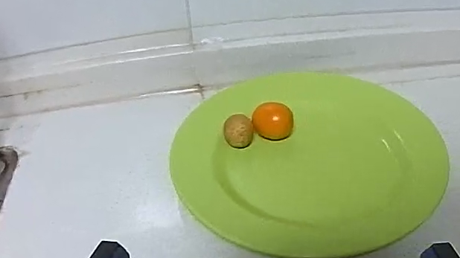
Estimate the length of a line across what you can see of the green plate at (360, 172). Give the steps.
Real size ~ 21.4 cm
Edges: (170, 166), (448, 166)
Apparent size = 448 - 170 = 278 px
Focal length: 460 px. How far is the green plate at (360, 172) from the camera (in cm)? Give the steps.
Depth = focal length * real size / apparent size = 460 * 21.4 / 278 = 35.4 cm
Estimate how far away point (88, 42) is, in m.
0.428
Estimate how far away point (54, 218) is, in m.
0.324
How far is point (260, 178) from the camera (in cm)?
35.2
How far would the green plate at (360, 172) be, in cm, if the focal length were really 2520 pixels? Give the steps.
Depth = focal length * real size / apparent size = 2520 * 21.4 / 278 = 194.0 cm
